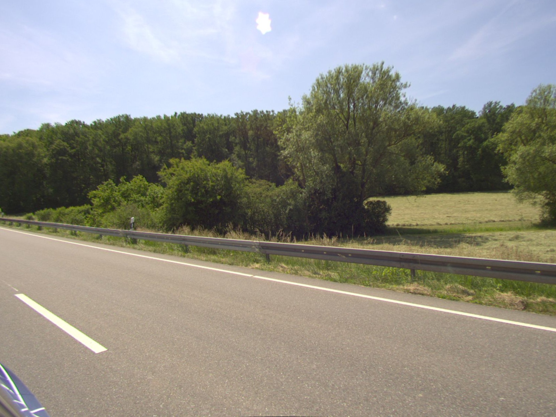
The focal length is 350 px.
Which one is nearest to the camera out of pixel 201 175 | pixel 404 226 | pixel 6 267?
pixel 6 267

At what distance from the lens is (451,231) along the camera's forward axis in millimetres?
29429

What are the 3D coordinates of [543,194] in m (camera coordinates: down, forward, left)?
(-1.17, 29.31, -22.78)

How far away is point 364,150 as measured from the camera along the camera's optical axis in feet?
86.5

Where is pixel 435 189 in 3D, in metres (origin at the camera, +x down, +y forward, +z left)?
(-1.61, 29.24, -13.40)

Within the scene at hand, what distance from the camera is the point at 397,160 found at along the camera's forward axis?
3146 cm

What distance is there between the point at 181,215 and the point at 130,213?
453cm

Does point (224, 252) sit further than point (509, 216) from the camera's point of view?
No

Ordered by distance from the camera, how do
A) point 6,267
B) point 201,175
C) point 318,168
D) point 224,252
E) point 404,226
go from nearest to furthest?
point 6,267, point 224,252, point 201,175, point 318,168, point 404,226

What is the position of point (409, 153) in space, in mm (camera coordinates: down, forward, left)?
(-4219, 26986, -10352)

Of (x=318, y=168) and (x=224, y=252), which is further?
(x=318, y=168)

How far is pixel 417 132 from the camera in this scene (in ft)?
89.3

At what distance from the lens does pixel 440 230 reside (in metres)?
29.4

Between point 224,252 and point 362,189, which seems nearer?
point 224,252

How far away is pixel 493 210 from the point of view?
50587 mm

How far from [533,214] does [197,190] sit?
4021cm

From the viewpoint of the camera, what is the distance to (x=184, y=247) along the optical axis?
12.1 meters

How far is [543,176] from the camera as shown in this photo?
29.1 metres

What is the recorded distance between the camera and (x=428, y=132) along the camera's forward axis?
25.8 m

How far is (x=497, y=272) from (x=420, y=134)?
22683 millimetres

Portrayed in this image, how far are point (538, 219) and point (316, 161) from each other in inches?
962

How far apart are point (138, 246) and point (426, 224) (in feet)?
93.4

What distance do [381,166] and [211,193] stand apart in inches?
566
